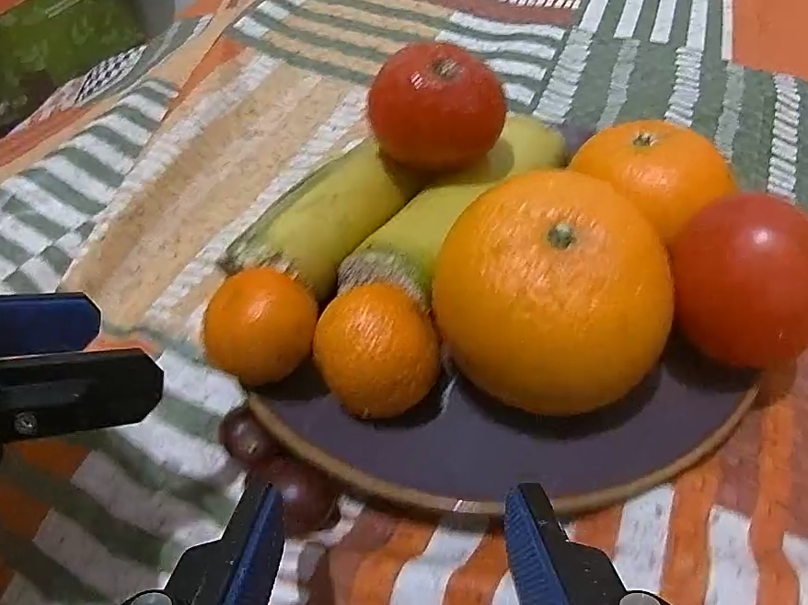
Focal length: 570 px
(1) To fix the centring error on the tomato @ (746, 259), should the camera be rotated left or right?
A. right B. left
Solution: A
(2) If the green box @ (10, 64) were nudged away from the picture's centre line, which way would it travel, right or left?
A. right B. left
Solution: B
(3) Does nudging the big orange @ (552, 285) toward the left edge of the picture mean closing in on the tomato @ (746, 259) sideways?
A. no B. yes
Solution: A
